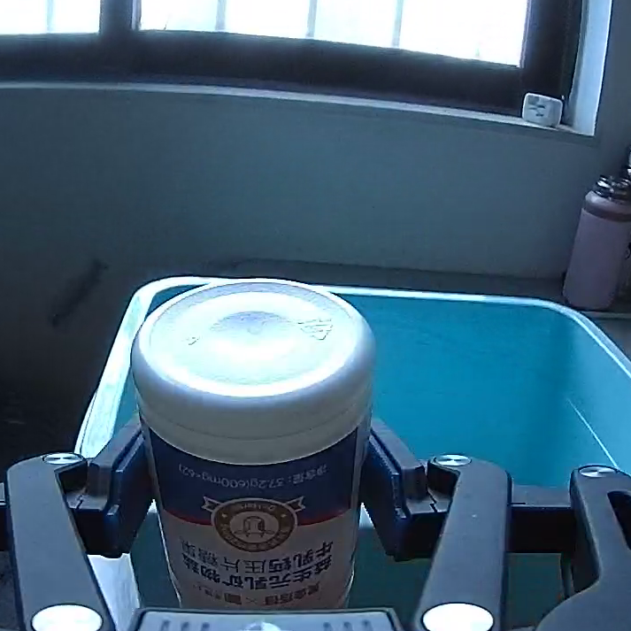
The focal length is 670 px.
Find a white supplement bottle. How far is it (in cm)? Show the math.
Position in the image: (251, 376)
Edges: (147, 444), (365, 444)
Size in the image = 365 - 147 = 218 px
Actual size ~ 4.0 cm
Depth = focal length * actual size / size in the image = 670 * 4.0 / 218 = 12.3 cm
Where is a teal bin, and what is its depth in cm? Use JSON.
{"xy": [517, 384], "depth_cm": 47.6}
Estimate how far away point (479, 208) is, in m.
0.972
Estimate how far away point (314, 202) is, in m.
0.967
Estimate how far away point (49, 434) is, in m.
1.022
